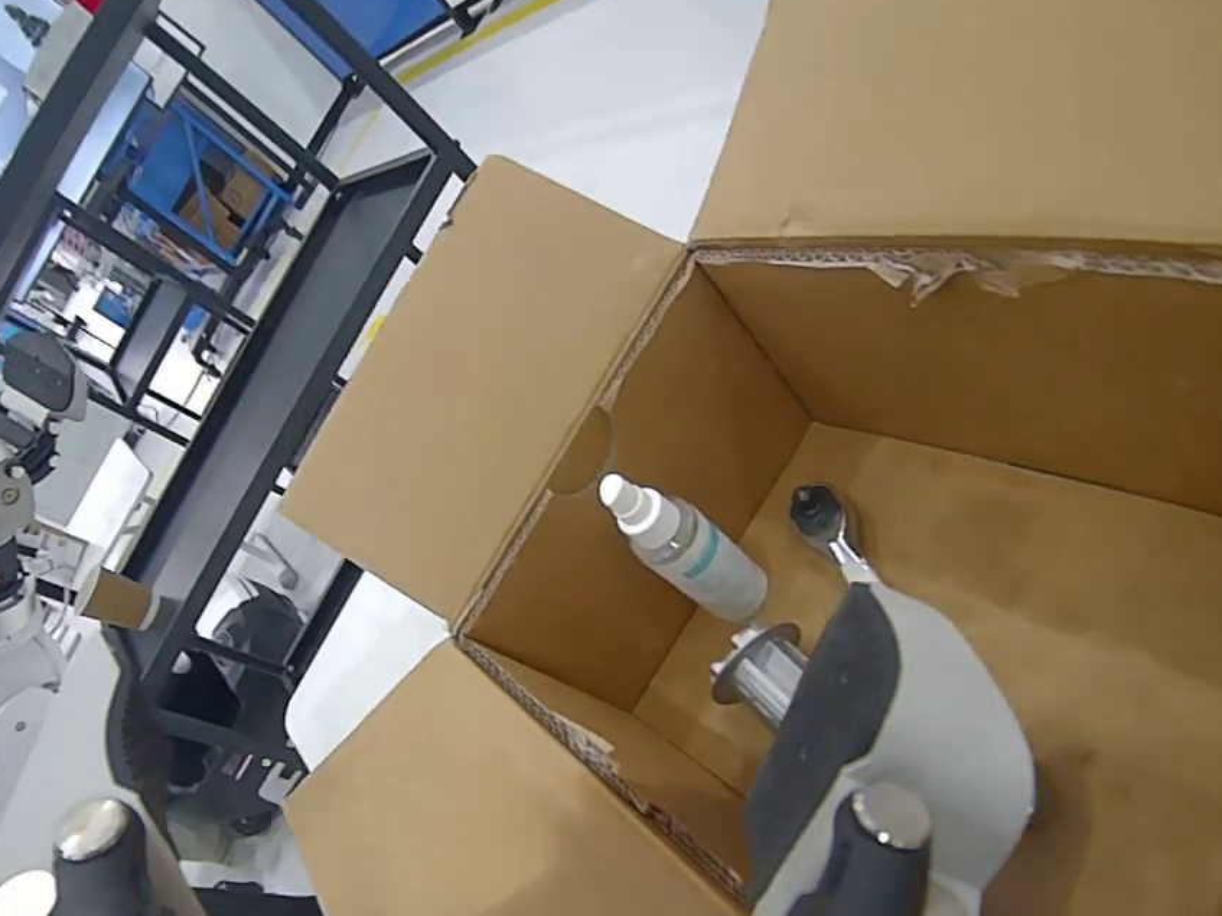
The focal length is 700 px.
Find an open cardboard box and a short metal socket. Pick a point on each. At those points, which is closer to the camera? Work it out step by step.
Open cardboard box: at (1043, 55), depth ~ 22.2 cm
Short metal socket: at (755, 668), depth ~ 34.8 cm
Comparison: 22.2 < 34.8
Answer: open cardboard box
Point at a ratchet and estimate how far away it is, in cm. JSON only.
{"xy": [825, 527], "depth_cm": 39.0}
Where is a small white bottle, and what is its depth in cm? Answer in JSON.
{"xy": [690, 544], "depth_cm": 35.5}
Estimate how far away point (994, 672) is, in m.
0.321
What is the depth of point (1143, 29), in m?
0.199
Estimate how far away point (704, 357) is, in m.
0.367
